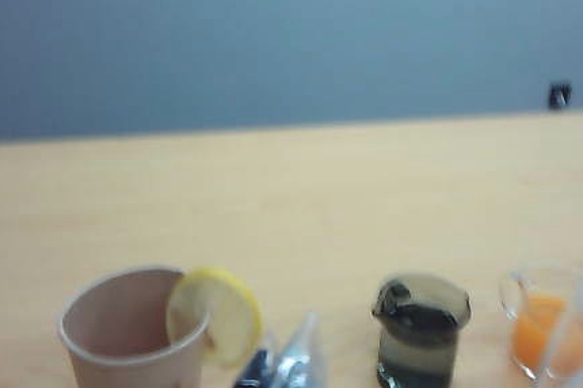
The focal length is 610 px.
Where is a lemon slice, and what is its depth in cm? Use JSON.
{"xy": [212, 291], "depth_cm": 32.3}
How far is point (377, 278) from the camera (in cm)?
51.6
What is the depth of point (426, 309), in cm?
41.2
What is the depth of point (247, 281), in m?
0.499
